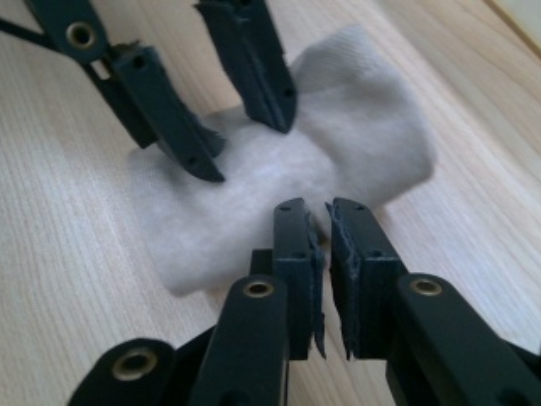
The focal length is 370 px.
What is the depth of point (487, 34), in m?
0.15
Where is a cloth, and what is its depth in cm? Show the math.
Position in the image: (354, 154)
Edges: (144, 237), (408, 91)
Span in pixels = √((408 − 144)² + (237 − 91)²) = 302 px
Physical span ≈ 7.6 cm
Depth = focal length × physical span / span in pixels = 370 × 7.6 / 302 = 9.3 cm
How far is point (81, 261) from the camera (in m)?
0.13
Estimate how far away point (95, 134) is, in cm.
14.3
